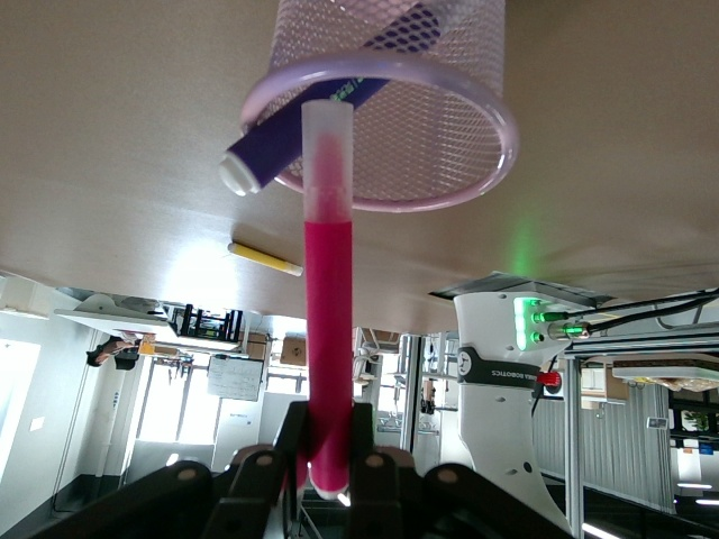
Q: Distance of point (527, 317) relative to the dark purple pen at pixel (337, 89)?
A: Approximately 59.1 cm
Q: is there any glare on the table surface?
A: yes, there's a bright patch of reflected light on the table near the yellow marker.
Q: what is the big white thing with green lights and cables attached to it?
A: it looks like a robot arm.
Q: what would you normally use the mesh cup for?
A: it's normally used for holding pens, markers and similar things on a desk.
Q: In this picture, how far from the camera is point (646, 92)?
A: Approximately 23.5 cm
Q: closer one? point (512, 213) / point (307, 157)
A: Point (307, 157)
Q: Depth-wise, point (370, 281) or the dark purple pen at pixel (337, 89): which comes first?
A: The dark purple pen at pixel (337, 89)
